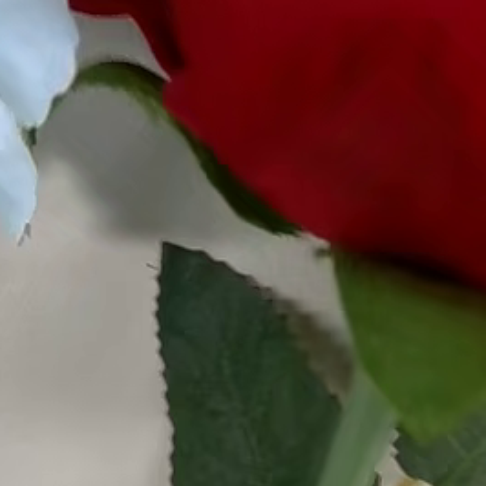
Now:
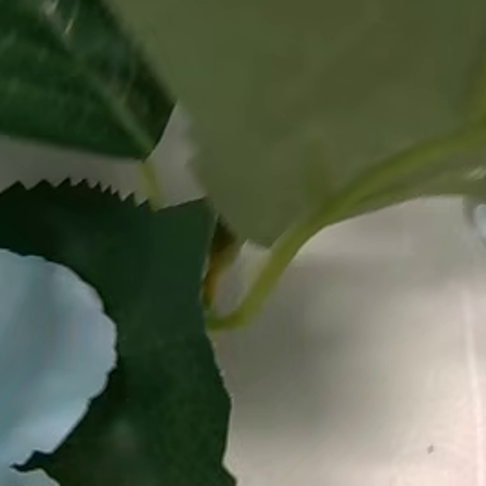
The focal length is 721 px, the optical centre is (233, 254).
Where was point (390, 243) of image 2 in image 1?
out of view
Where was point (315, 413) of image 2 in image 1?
out of view
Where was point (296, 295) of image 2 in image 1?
out of view
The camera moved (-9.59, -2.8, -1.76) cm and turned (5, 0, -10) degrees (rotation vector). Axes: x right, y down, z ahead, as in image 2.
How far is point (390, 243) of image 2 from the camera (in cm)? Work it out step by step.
In image 1: out of view, so can't triangulate
Depth by eye ≈ 12.2 cm
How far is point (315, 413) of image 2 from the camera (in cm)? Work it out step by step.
In image 1: out of view, so can't triangulate
Depth by eye ≈ 13.1 cm
